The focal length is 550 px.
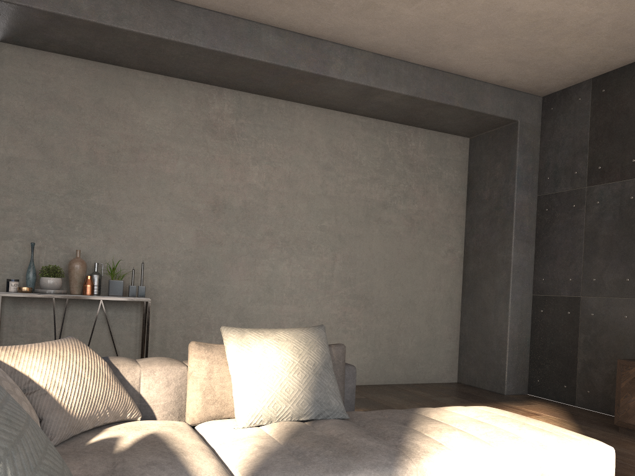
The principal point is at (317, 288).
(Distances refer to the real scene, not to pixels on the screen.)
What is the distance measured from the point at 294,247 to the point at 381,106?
1.60 metres

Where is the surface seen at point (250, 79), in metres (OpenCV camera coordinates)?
(-0.58, -1.82, 4.75)

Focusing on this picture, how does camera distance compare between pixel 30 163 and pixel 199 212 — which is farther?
pixel 199 212

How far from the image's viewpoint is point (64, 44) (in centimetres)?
424

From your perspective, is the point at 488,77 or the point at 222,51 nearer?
the point at 222,51

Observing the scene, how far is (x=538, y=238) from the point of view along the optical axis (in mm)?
5569

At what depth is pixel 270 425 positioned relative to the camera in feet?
7.54

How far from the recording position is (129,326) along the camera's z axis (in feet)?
15.4

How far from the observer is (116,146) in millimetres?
4622

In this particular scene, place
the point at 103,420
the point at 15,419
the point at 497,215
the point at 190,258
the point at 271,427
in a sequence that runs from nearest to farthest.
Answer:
the point at 15,419 < the point at 103,420 < the point at 271,427 < the point at 190,258 < the point at 497,215

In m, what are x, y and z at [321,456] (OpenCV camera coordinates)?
(0.01, 0.60, 1.95)

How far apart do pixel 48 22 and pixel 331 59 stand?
2.16m

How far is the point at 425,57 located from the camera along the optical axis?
191 inches

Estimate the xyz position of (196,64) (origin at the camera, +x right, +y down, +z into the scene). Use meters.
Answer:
(-0.99, -1.84, 4.49)

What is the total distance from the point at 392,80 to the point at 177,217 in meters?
2.26

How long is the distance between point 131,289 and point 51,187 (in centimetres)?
105

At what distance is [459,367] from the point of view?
614cm

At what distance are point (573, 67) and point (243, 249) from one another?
339cm

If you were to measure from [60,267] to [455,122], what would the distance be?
158 inches

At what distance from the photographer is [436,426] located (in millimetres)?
2396

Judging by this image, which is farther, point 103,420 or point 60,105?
point 60,105

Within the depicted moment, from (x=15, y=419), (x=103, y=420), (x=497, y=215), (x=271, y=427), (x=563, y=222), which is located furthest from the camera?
(x=497, y=215)

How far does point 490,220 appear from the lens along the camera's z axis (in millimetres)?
5798
